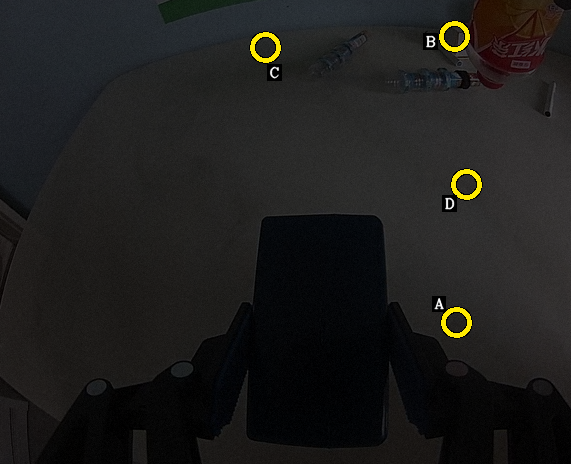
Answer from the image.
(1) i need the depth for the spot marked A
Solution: 19.6 cm
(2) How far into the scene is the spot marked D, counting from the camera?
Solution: 25.2 cm
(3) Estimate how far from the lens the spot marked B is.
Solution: 33.1 cm
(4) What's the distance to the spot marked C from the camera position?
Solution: 44.2 cm
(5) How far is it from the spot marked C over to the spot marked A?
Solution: 48.3 cm
